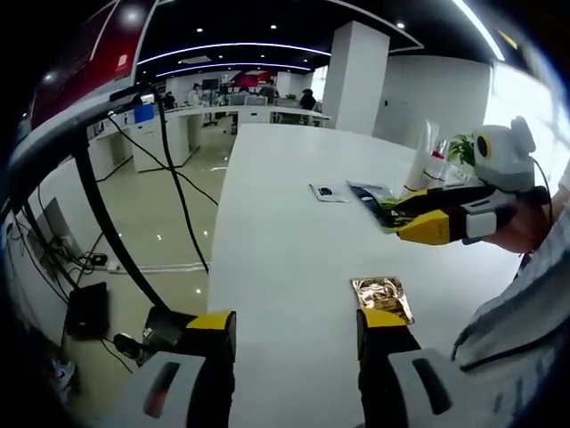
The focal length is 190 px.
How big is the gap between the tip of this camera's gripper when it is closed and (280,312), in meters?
0.034

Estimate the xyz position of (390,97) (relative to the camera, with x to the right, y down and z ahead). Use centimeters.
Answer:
(187.8, -245.7, 264.9)

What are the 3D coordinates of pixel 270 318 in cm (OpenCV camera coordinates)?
(-1.9, 7.8, 14.2)

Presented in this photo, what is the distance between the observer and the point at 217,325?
85mm

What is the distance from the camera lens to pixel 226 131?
12.187 feet

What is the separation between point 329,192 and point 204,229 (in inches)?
48.14

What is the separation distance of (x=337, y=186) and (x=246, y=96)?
11.726 feet

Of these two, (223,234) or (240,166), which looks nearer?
(223,234)

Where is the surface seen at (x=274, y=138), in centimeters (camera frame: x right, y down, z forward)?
(-6.5, -30.9, 62.1)

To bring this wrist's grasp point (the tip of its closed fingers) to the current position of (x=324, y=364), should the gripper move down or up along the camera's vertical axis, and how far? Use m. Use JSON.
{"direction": "down", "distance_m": 0.055}

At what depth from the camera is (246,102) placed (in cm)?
291.2

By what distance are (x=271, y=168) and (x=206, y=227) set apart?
1.128m

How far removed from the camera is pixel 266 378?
101 mm

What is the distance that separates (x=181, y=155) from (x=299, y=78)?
4557 mm

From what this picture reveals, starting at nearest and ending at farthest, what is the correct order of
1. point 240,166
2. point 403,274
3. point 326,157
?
point 403,274
point 240,166
point 326,157

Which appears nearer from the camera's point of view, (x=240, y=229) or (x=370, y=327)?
(x=370, y=327)

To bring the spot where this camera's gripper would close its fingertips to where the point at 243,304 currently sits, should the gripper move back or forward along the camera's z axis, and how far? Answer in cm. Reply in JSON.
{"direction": "forward", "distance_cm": 2.5}

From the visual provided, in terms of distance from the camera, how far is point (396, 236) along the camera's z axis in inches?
9.97

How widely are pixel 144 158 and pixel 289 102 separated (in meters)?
2.834

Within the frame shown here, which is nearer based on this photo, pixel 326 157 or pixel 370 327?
pixel 370 327

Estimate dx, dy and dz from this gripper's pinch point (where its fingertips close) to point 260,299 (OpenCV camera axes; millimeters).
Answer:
(-26, 15, 31)

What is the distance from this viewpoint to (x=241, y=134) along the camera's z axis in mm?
657

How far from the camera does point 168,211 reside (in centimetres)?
140.9

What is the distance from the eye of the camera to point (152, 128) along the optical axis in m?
1.696

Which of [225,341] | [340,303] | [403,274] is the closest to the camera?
[225,341]

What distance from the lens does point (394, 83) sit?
2.456 m

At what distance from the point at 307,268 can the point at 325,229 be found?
2.87 inches
